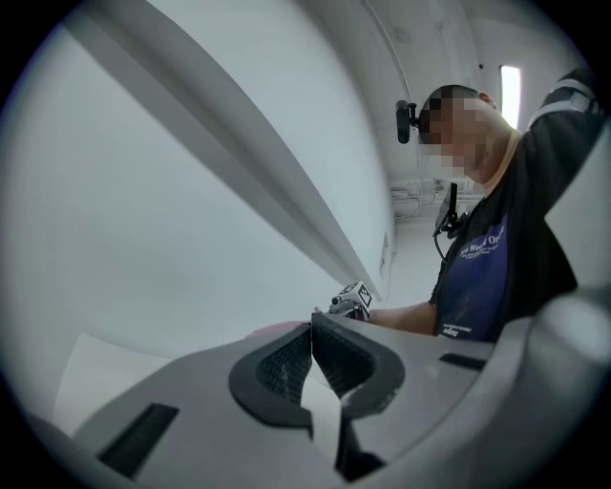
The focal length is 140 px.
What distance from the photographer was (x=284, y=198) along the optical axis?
2.069ft

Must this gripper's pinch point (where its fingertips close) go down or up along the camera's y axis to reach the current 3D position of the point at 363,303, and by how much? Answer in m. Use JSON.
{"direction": "down", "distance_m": 0.093}

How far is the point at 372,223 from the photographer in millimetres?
1212

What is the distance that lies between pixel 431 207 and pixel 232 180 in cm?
297.0

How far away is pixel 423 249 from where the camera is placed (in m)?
2.161

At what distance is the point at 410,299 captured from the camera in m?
1.879

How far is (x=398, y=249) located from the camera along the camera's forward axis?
2.426 m

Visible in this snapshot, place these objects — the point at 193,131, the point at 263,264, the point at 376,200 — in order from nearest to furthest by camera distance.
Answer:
the point at 193,131 < the point at 263,264 < the point at 376,200

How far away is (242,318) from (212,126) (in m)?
0.694

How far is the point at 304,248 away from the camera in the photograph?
76.0 centimetres

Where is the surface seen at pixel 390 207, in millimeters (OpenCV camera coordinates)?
(1336, -586, 2122)

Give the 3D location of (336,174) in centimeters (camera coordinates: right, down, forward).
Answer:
(13.5, -33.5, 64.9)

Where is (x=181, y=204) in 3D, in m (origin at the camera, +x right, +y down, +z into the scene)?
(-0.360, -0.111, 0.326)

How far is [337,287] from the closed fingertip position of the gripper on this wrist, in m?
1.053

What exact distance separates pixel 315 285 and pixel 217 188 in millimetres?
708

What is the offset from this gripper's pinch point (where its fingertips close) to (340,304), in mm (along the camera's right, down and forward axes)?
(73, 101, 238)

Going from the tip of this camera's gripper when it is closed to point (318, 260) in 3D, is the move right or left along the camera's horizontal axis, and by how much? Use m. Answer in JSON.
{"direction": "right", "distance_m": 0.053}

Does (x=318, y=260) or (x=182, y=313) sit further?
(x=318, y=260)

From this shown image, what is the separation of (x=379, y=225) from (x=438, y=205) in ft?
5.375

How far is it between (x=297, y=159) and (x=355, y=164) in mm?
604

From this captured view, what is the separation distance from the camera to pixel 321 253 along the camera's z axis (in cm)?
89.9

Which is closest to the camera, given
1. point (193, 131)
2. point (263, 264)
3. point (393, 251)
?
point (193, 131)

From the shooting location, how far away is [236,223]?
0.468 metres

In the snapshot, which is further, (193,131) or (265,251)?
(265,251)

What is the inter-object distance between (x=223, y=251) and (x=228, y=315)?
0.229 meters

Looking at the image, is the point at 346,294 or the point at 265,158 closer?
the point at 346,294

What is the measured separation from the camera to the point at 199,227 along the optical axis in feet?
1.217
